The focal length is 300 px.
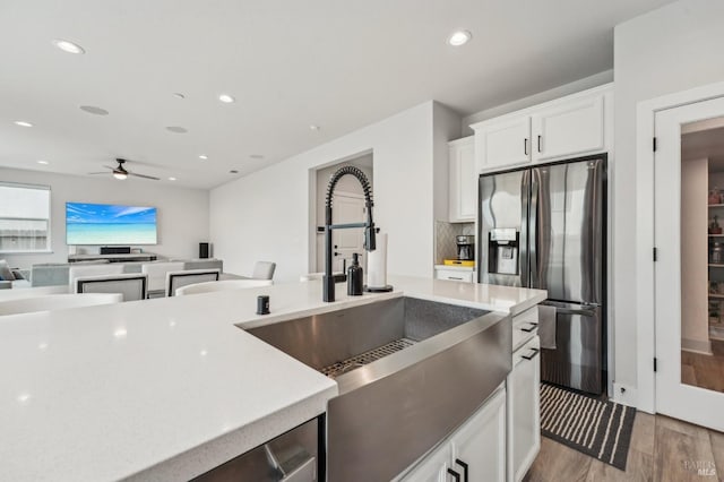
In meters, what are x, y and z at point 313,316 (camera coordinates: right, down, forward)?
(-0.17, 0.27, 1.08)

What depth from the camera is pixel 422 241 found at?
341 centimetres

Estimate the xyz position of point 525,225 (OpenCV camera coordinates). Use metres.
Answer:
(1.37, -0.13, 2.51)

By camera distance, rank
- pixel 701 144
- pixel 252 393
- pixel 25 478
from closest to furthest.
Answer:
pixel 25 478 → pixel 252 393 → pixel 701 144

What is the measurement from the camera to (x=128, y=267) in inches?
144

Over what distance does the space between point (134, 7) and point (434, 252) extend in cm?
314

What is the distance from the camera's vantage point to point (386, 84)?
2.99 m

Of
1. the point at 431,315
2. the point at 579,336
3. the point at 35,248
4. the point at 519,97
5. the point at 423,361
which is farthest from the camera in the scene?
the point at 35,248

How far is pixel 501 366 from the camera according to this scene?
3.39ft

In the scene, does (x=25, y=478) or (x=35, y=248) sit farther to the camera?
(x=35, y=248)

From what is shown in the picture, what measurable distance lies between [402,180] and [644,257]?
91.3 inches

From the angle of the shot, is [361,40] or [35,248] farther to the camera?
[35,248]

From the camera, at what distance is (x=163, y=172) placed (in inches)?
263

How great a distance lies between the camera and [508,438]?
112 centimetres

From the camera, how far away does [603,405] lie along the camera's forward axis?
2.08 m

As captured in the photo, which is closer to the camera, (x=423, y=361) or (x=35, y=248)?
(x=423, y=361)

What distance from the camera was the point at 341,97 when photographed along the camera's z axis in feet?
10.7

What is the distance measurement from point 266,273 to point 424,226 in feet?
7.16

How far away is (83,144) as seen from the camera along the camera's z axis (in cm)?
473

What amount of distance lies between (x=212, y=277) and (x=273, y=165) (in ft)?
11.4

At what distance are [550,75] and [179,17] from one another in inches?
123

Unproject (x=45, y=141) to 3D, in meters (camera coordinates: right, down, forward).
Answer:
(-4.87, -1.53, 4.62)

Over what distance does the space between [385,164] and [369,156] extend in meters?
1.54
